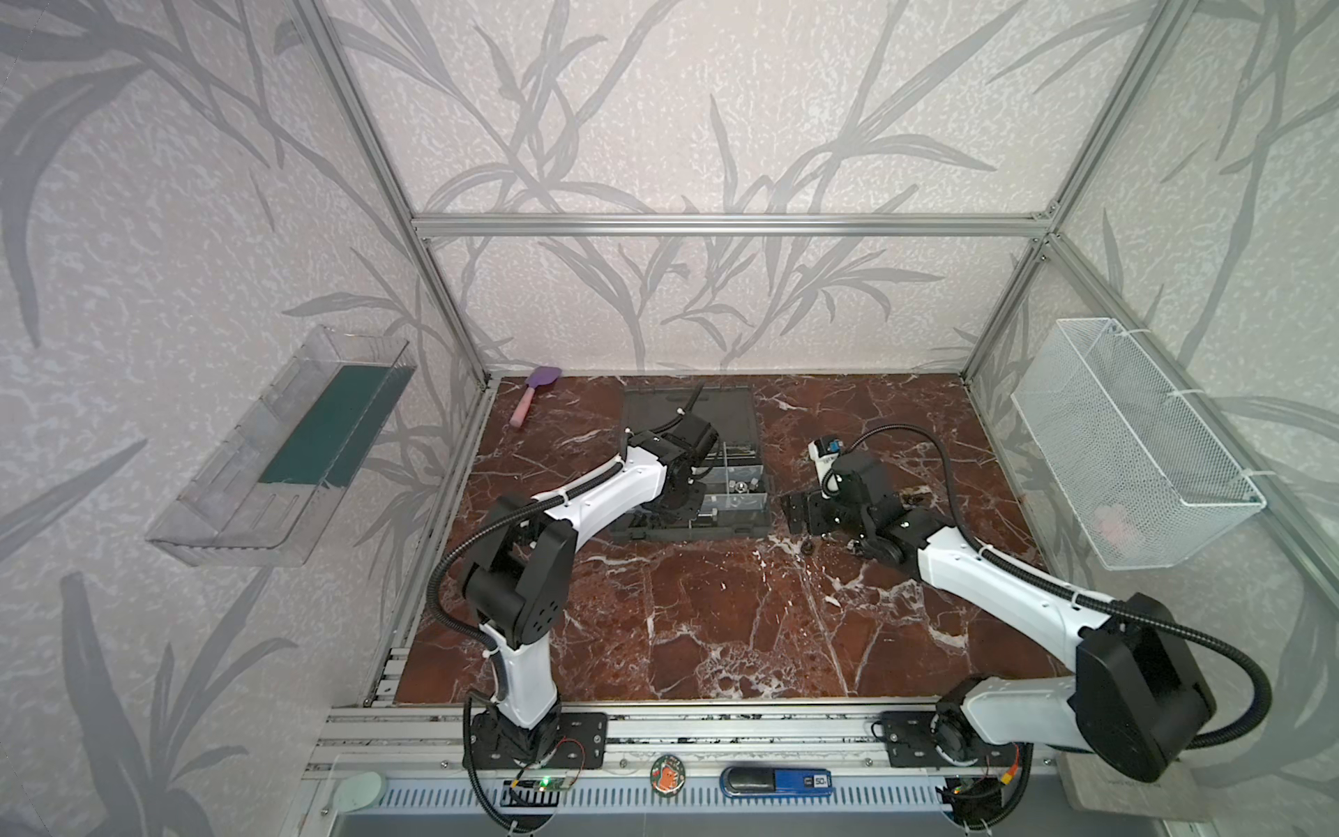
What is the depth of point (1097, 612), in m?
0.452
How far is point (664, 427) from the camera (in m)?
0.765
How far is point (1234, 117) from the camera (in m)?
0.665
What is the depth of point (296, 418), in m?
0.723
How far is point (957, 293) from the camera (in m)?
1.121
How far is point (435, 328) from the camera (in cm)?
108.8
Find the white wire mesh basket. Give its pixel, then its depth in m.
(1171, 495), 0.609 m
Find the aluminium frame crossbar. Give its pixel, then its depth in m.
(995, 226), 0.965 m
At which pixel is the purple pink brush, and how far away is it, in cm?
(544, 374), 125.5 cm
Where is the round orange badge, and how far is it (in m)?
(669, 772), 0.724 m
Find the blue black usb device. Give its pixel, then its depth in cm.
(742, 780), 67.3 cm
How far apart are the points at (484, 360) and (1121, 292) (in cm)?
127.9
